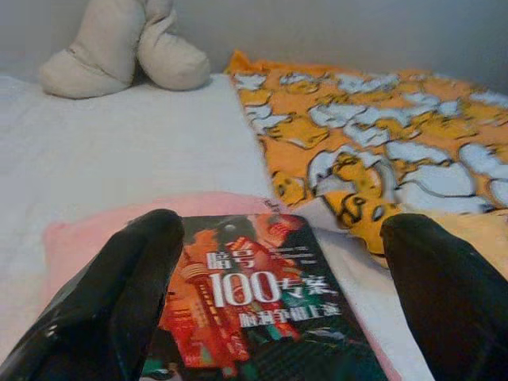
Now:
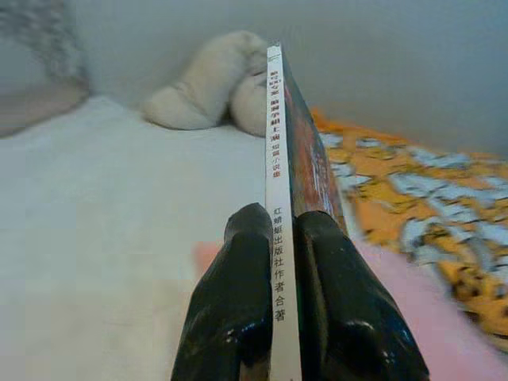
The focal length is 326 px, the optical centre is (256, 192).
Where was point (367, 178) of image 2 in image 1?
[284, 117]
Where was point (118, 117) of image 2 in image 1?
[13, 95]
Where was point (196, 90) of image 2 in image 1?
[94, 50]
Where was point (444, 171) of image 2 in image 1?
[368, 95]
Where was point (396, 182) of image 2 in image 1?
[315, 116]
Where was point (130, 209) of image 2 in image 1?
[14, 197]
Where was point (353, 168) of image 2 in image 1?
[271, 109]
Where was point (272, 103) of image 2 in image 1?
moved
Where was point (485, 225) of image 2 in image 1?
[397, 144]
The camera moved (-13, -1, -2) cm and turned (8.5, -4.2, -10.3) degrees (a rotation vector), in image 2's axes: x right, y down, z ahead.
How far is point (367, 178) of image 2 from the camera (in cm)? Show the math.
In image 1: (284, 117)
Lens distortion: small
With the camera's turn undone = (284, 117) rotated by (-8.5, 4.2, 10.3) degrees = (316, 174)
Disparity in x = 316 - 367 = -51 px
Pixels from centre = 316 - 256 = 60 px
Depth = (focal length × move right - pixels from centre × move ahead) / disparity = (326 × (-13) - 60 × (-2)) / (-51) = (-4238 - (-120)) / (-51) = -4118 / (-51) = 80.7 cm
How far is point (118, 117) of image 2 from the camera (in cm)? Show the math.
In image 1: (13, 95)
Lens distortion: small
With the camera's turn undone = (13, 95) rotated by (-8.5, 4.2, 10.3) degrees = (72, 113)
Disparity in x = 72 - 118 = -46 px
Pixels from centre = 72 - 256 = -184 px
Depth = (focal length × move right - pixels from centre × move ahead) / disparity = (326 × (-13) - (-184) × (-2)) / (-46) = (-4238 - 368) / (-46) = -4606 / (-46) = 100.1 cm
